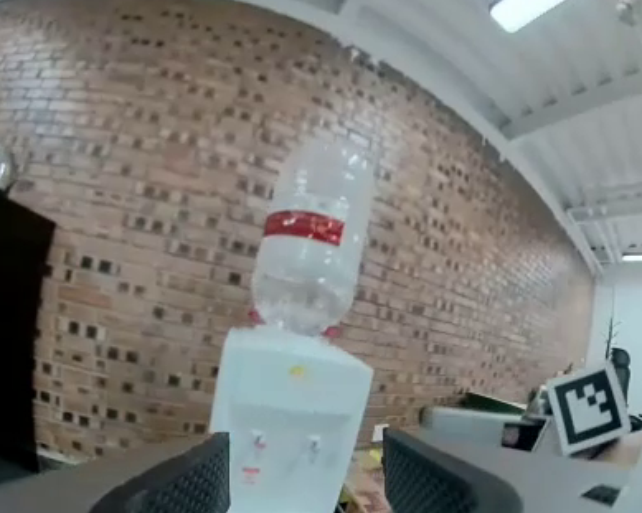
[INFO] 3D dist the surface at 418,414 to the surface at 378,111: 67.0 in
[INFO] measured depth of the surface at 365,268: 45.0 in
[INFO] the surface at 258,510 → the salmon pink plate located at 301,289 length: salmon pink plate not visible
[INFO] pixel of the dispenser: 283,452
